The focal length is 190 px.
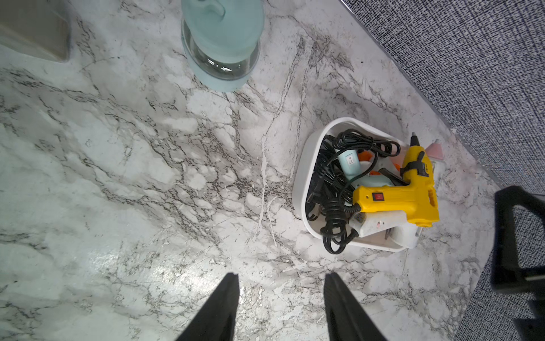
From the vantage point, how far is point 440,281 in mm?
486

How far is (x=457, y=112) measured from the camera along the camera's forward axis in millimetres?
415

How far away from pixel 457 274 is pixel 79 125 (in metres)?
0.819

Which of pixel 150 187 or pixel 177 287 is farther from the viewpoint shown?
pixel 177 287

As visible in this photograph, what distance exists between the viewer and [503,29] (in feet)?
0.878

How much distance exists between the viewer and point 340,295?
0.074 metres

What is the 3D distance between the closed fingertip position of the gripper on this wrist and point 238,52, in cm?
16.9

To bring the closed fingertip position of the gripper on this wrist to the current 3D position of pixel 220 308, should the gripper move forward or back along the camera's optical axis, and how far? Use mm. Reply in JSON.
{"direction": "back", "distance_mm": 25}

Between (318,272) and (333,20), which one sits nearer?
(333,20)

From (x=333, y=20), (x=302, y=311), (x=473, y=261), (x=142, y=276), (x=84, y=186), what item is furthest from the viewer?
(x=473, y=261)

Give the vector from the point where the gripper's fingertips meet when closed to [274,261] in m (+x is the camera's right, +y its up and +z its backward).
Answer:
(-0.006, -0.086, -0.222)

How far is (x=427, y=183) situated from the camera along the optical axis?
0.808 ft

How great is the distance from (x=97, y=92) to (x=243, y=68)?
170 mm

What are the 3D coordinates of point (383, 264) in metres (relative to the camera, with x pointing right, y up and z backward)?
(0.224, -0.181, -0.406)

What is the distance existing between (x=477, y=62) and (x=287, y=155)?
1.144ft

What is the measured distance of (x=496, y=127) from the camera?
1.328ft

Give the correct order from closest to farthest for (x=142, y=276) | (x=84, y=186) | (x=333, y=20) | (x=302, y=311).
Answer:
(x=84, y=186) < (x=142, y=276) < (x=333, y=20) < (x=302, y=311)

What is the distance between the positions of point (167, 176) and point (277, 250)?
0.196 meters

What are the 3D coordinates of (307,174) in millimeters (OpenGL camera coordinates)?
(38, -1, -244)

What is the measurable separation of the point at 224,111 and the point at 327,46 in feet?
0.627

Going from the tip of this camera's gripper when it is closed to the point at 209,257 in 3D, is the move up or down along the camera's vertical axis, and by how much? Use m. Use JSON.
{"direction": "down", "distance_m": 0.064}

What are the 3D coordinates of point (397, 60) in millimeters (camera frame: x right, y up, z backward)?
(222, 198, -356)

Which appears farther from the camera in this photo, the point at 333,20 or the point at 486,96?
the point at 486,96

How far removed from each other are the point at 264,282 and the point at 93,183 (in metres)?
0.268

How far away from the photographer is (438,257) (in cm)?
47.0

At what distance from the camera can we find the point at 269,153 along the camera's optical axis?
292 mm

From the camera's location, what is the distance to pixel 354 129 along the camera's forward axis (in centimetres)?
27.4
